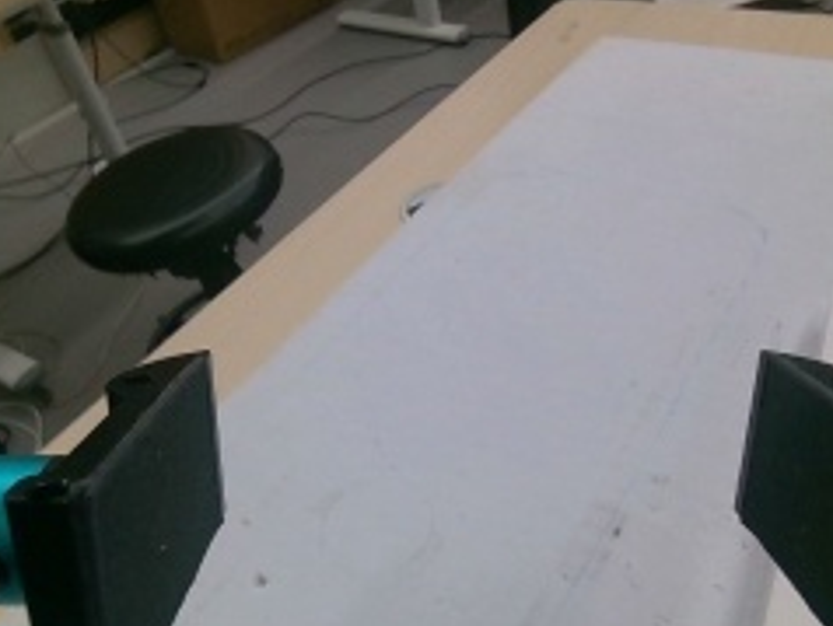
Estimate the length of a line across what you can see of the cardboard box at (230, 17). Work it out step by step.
Physical size ~ 48.9 cm
Edge pixels: (159, 17), (306, 17)
Size in pixels = 306 - 159 = 147 px
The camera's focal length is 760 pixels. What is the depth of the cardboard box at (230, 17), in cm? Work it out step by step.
Depth = focal length * physical size / size in pixels = 760 * 48.9 / 147 = 252.8 cm
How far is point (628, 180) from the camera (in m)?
0.48
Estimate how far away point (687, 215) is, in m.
0.45
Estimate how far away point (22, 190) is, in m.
2.08
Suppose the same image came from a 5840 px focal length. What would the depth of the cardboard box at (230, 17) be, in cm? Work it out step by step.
Depth = focal length * physical size / size in pixels = 5840 * 48.9 / 147 = 1942.7 cm
